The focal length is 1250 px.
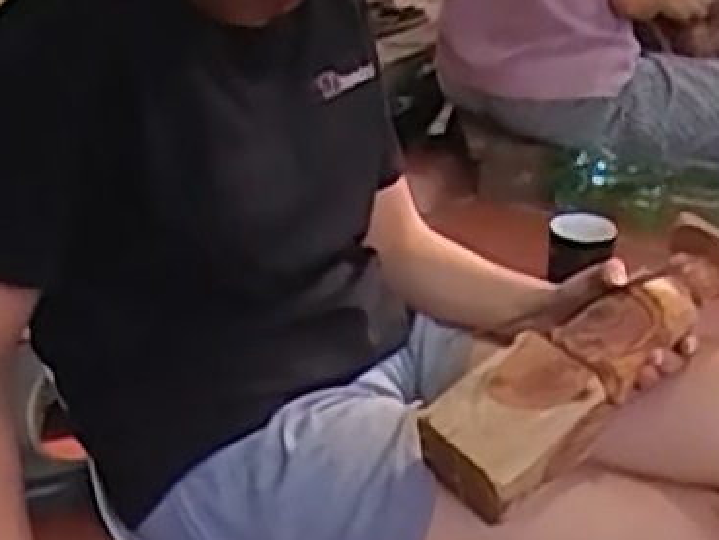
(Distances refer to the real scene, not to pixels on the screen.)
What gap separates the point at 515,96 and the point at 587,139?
11.7cm

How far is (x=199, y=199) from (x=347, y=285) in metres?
0.154

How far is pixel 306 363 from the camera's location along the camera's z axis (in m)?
0.952

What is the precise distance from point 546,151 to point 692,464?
0.840m

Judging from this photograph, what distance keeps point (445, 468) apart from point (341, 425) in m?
0.087

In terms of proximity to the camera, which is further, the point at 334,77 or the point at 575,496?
the point at 334,77

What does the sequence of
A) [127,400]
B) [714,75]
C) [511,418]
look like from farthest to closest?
[714,75], [127,400], [511,418]

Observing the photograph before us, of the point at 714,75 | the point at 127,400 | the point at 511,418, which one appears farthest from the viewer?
the point at 714,75

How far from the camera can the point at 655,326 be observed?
0.898m

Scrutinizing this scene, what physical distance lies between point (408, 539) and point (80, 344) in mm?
279

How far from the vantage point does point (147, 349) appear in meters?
0.925

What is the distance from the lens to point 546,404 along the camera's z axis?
86.2 centimetres

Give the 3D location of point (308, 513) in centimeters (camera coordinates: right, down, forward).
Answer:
(-3.7, 17.6, 90.6)

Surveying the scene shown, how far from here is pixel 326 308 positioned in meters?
0.981

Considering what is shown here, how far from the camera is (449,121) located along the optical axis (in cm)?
193.6

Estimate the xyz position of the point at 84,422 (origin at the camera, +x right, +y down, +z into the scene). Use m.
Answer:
(-0.221, 0.122, 1.011)

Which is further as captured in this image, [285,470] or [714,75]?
[714,75]

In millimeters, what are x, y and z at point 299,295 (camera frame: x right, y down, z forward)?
(-48, 20, 990)

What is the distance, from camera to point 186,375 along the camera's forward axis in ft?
3.095

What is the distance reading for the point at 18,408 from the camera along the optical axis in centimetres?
117.4

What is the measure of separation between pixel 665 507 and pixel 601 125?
861 mm

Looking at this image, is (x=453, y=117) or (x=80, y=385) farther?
(x=453, y=117)

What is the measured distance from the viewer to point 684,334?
0.920 meters
